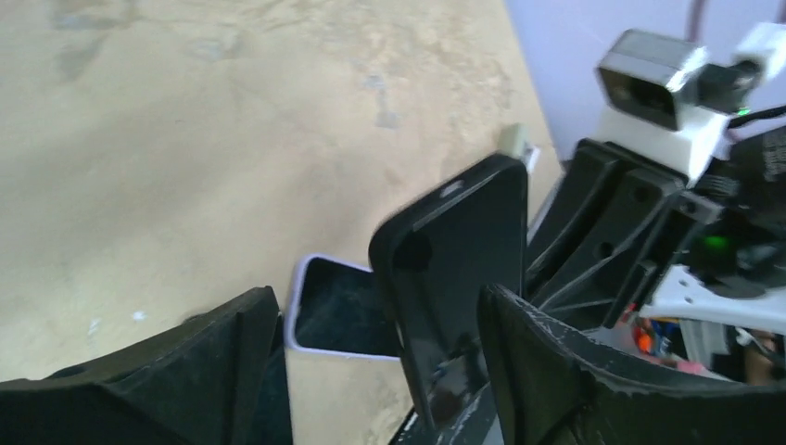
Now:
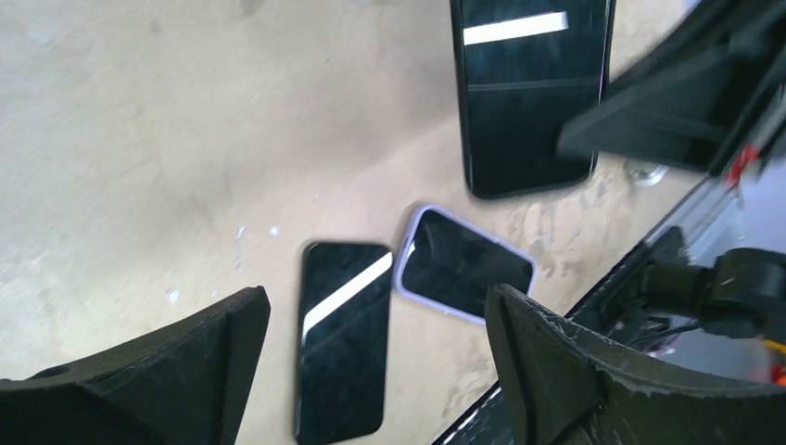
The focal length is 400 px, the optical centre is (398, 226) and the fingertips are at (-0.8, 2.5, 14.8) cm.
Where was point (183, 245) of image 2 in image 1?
[13, 361]
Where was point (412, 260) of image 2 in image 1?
[303, 314]
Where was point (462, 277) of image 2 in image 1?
[359, 319]
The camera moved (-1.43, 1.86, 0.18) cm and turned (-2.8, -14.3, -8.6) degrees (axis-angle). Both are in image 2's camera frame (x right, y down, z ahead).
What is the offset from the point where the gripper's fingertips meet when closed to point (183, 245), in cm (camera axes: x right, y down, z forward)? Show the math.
In image 1: (13, 361)
Lens distortion: small
With the camera's turn undone = (13, 361) rotated by (2.8, 14.3, 8.6) degrees = (163, 277)
Shift in y = 277 - 245 = 32 px
Pixels from centre = 277 - 226 = 51 px
Depth = (focal length * move down - pixels from centre * move ahead) / shift = (400 * 1.86 - 51 * 0.18) / 32 = (744 - 9.18) / 32 = 734.82 / 32 = 23.0 cm
Right of the camera = (x - centre x) * depth / focal length = (183 - 398) * 23.0 / 400 = -12.4 cm
Down from the camera = (y - centre y) * depth / focal length = (245 - 226) * 23.0 / 400 = 1.1 cm
From the fingertips = (right, down, depth) - fingertips = (-12.4, 1.1, 23.0) - (-0.8, 2.5, 14.8) = (-11.6, -1.4, 8.2) cm
Between the fingers? no
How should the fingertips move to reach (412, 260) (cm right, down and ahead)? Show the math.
In image 1: (303, 314)
Lens distortion: small
With the camera's turn undone = (303, 314) rotated by (2.8, 14.3, 8.6) degrees = (395, 284)
Shift in y = 284 - 260 = 24 px
Pixels from centre = 284 - 226 = 58 px
Depth = (focal length * move down - pixels from centre * move ahead) / shift = (400 * 1.86 - 58 * 0.18) / 24 = (744 - 10.44) / 24 = 733.56 / 24 = 30.6 cm
Right of the camera = (x - centre x) * depth / focal length = (412 - 398) * 30.6 / 400 = 1.1 cm
Down from the camera = (y - centre y) * depth / focal length = (260 - 226) * 30.6 / 400 = 2.6 cm
From the fingertips = (right, down, depth) - fingertips = (1.1, 2.6, 30.6) - (-0.8, 2.5, 14.8) = (1.9, 0.1, 15.8) cm
Between the fingers? no
